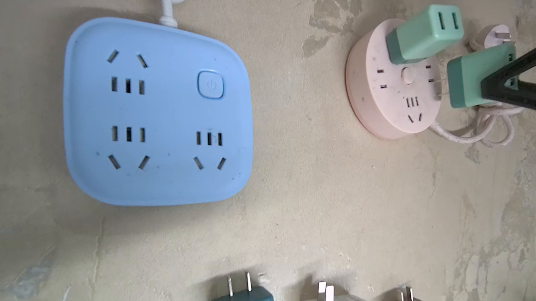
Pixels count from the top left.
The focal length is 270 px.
To pick up the mint green plug at (432, 30), how wide is it across? (Unit: mm) A rough figure will do. Tell me briefly.
=> Somewhere near 34 millimetres.
Next, the distance between the mint green plug at (432, 30) and the round pink power strip at (394, 97). (Unit: mm) A rough figure will do. Tell me briefly.
=> The distance is about 56 millimetres.
How far into the scene is the round pink power strip at (394, 97), counting from the camera? (Unit: mm) A rough figure will do. Answer in a sentence.
=> The round pink power strip at (394, 97) sits about 246 millimetres away.
How much distance separates the camera from the mint green plug at (432, 30)? (Unit: mm) A rough figure will do. Tell me briefly.
=> 222 millimetres or so.
